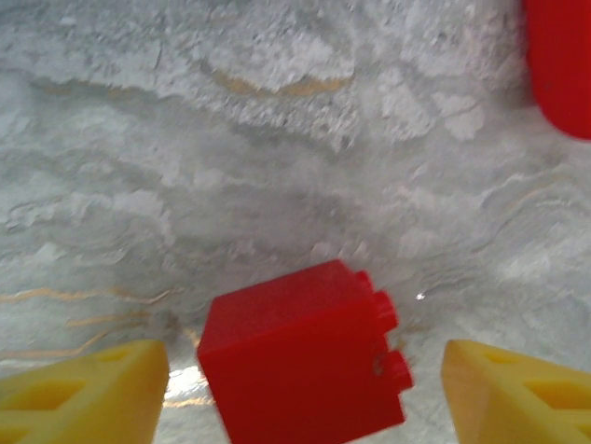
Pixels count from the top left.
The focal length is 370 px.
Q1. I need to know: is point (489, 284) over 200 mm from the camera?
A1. No.

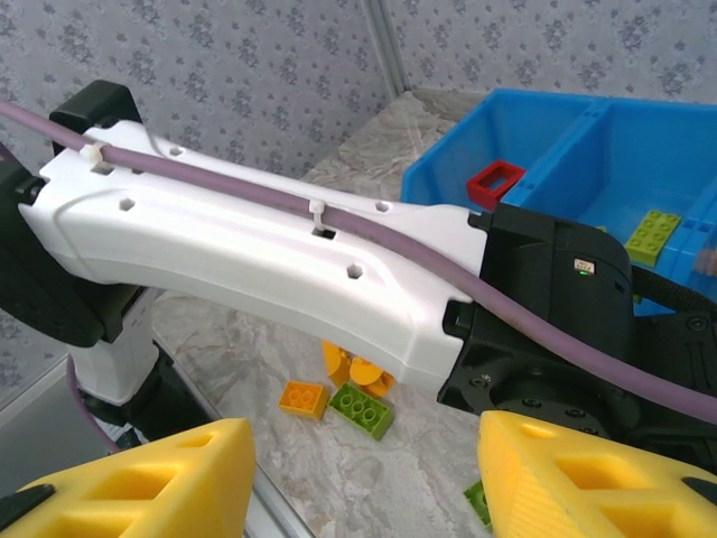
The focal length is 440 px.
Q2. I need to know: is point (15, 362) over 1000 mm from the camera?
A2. No.

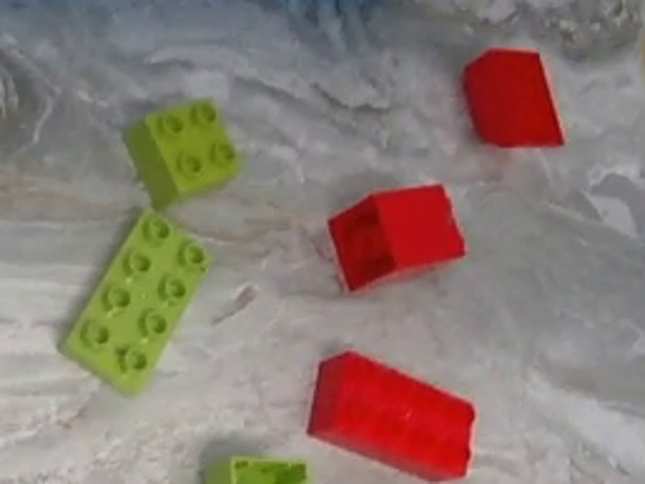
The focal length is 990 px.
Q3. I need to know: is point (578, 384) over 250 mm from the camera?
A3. Yes.

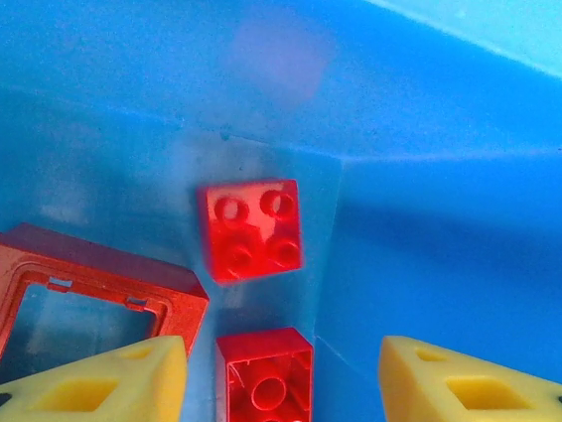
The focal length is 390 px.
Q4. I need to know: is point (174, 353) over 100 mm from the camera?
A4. No.

